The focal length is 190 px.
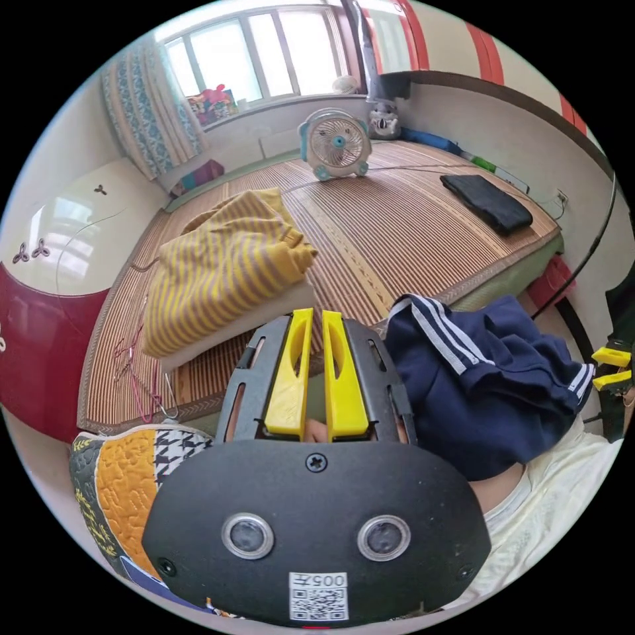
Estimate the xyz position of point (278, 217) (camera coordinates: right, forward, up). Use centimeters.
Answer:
(-6.6, 27.1, 16.7)

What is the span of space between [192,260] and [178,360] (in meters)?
0.170

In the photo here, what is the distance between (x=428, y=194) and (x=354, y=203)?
0.281 metres

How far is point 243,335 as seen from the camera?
1.089 ft

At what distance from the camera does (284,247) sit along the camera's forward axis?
194 mm

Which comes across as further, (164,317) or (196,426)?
(196,426)

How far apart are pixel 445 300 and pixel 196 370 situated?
1.597ft

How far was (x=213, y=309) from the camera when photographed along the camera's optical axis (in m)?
0.204

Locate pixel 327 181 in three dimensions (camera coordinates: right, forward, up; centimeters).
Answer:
(3.1, 60.7, 54.2)

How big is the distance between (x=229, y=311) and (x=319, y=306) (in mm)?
162

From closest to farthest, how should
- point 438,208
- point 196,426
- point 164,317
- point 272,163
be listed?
point 164,317 < point 196,426 < point 438,208 < point 272,163

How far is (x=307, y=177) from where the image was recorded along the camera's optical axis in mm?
663

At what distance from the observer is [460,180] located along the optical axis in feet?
1.444

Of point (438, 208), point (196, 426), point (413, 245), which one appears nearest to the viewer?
point (196, 426)

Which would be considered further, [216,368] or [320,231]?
[320,231]

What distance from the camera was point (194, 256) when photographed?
0.263 metres

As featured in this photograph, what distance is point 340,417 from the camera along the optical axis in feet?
0.216

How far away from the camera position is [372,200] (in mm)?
490

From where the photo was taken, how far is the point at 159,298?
221mm

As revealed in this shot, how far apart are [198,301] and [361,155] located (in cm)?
76.9

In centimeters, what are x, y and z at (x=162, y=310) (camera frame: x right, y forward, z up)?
(-22.5, 21.1, 1.4)

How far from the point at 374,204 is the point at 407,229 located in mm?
152
